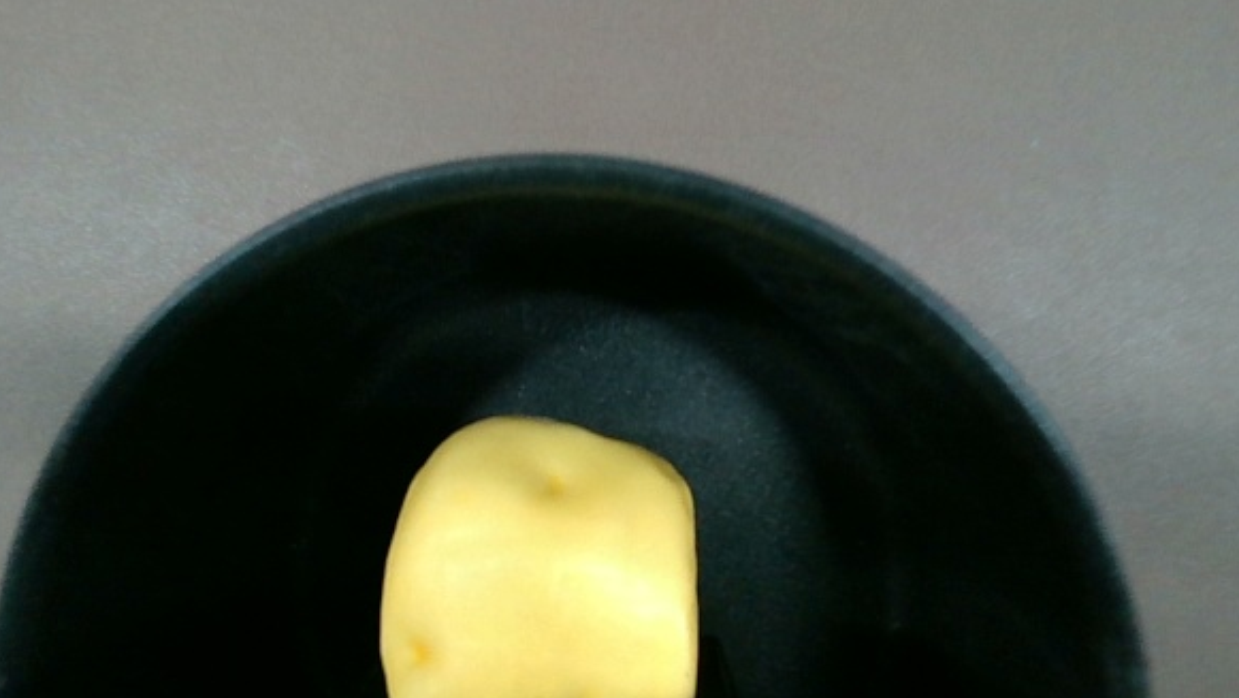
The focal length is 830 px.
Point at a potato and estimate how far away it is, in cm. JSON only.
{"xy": [540, 607], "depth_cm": 12.7}
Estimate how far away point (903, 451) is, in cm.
18.9
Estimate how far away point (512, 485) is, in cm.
13.3
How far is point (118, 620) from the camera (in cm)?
14.5
